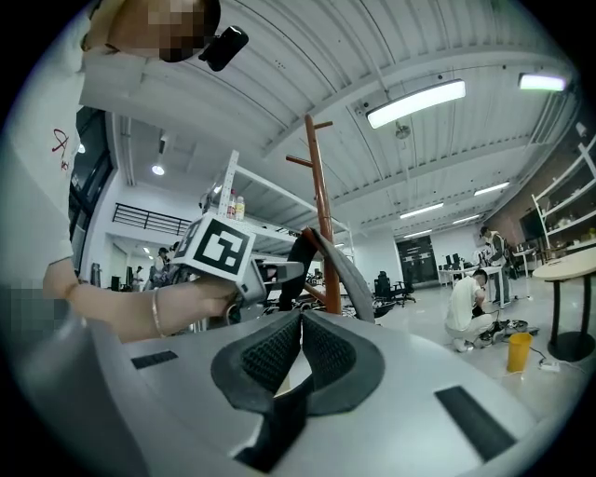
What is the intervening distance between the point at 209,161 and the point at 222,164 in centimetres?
27.8

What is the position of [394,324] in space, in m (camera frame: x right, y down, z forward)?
(2.004, 1.824, 2.378)

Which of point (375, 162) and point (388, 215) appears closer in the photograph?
point (375, 162)

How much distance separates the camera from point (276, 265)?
0.206 metres

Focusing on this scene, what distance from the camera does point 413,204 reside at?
334.6cm

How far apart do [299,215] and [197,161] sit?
2583 millimetres

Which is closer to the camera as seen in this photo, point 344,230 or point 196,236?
point 196,236

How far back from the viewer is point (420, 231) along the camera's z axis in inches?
169.29

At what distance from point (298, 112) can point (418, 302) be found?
5382 millimetres

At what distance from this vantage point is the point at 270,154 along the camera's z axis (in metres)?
1.703

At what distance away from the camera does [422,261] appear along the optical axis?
4.323 meters

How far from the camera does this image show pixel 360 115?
1332mm

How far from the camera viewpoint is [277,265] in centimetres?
20.6

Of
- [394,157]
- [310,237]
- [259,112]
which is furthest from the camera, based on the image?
[394,157]

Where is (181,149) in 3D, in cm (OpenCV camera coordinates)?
(-227.7, -171.3, 194.3)

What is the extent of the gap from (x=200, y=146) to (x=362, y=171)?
3.065 m

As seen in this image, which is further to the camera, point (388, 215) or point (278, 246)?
point (388, 215)

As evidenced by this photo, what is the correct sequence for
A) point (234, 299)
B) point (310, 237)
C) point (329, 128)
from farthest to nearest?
point (329, 128)
point (310, 237)
point (234, 299)

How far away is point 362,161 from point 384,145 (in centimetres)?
44.4

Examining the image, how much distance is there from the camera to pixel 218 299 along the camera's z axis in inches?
6.17

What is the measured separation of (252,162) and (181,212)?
4.084 metres

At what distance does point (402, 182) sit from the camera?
7.433ft

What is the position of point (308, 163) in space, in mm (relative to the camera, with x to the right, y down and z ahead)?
(27, -233, 404)
